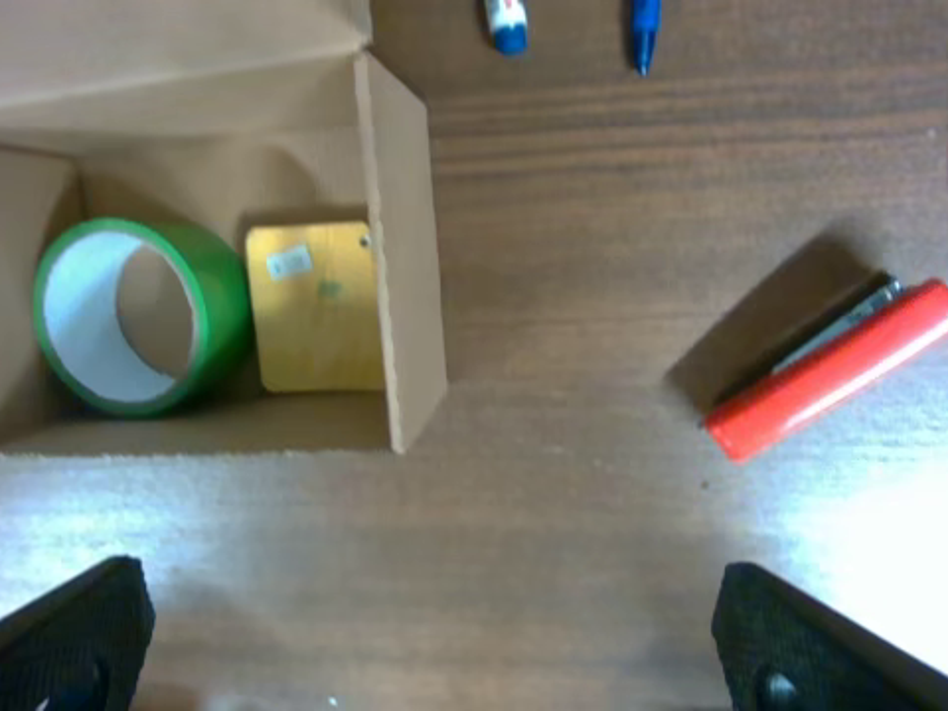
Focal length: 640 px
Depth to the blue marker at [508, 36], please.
27.2 cm or so.

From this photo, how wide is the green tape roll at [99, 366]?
I'd estimate 9.8 cm.

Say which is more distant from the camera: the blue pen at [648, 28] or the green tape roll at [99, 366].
The green tape roll is the more distant one.

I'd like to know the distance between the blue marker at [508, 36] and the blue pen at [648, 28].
roughly 5.8 cm

